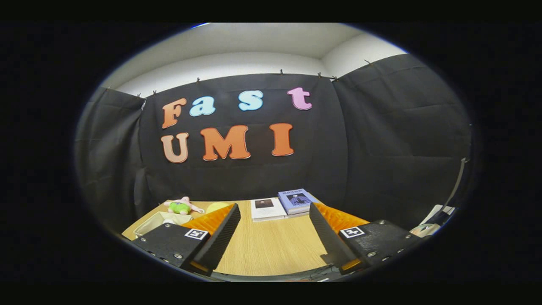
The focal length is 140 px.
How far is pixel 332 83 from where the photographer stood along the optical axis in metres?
1.125

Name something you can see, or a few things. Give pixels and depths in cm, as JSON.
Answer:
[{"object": "blue-covered book", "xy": [297, 199], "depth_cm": 69.3}, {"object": "light wood-grain tabletop", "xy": [271, 248], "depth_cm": 41.2}]

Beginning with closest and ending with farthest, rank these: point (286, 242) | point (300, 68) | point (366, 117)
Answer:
point (286, 242) < point (366, 117) < point (300, 68)

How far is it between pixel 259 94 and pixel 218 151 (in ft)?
2.009

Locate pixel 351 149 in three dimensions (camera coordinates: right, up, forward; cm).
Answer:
(67.2, 8.8, 108.8)

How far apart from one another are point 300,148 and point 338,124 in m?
0.437

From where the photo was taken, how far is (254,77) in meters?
1.010

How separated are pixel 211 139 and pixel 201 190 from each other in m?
0.470

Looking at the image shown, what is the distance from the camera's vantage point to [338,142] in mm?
1102

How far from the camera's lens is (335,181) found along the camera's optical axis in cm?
109.6

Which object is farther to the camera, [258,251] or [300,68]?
[300,68]

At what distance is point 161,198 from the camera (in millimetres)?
903

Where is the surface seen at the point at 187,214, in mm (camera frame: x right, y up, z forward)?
(-531, -392, 657)

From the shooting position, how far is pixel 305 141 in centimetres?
107.5

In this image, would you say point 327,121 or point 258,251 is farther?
point 327,121

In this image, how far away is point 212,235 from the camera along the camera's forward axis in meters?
0.087

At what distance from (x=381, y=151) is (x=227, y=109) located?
4.073ft

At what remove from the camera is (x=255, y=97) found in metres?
1.013
